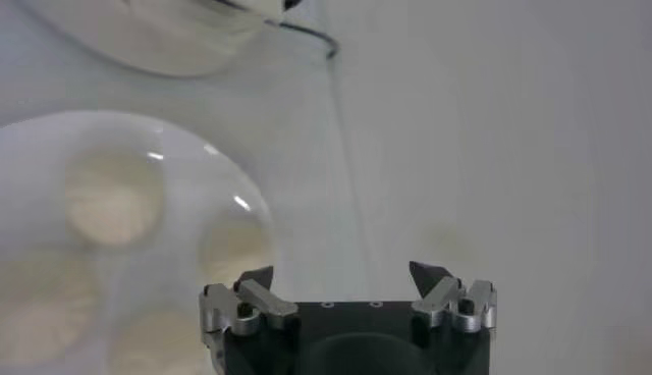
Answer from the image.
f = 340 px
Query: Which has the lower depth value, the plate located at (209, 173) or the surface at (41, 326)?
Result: surface at (41, 326)
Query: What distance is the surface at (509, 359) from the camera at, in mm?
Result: 401
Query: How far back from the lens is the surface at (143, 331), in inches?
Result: 11.6
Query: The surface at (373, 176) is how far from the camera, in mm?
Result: 544
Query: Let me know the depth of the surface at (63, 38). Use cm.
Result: 31.1
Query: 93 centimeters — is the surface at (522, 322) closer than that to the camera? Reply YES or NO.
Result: YES
